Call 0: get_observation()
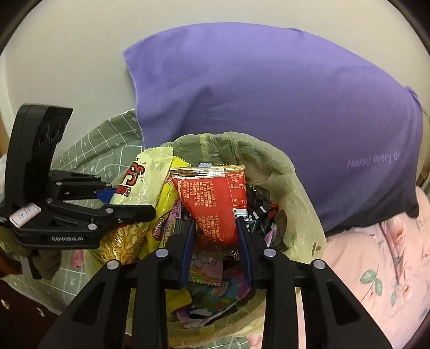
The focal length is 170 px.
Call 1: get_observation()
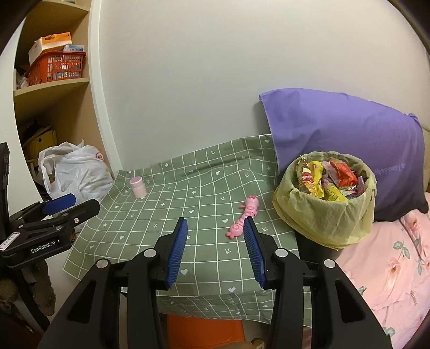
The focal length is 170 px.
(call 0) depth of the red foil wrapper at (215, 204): 12.0 centimetres
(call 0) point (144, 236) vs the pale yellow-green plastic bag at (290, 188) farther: point (144, 236)
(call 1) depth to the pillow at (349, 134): 39.9 centimetres
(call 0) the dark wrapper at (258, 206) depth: 13.4 centimetres
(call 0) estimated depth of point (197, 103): 22.8 centimetres
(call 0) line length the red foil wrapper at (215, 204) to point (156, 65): 27.3 centimetres
